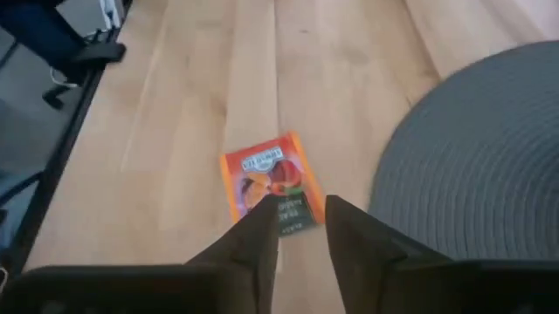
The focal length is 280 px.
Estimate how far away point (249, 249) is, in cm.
6.4
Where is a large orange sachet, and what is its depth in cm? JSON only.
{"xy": [266, 169], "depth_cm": 21.2}
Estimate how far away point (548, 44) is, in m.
0.228
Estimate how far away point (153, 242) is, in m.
0.200
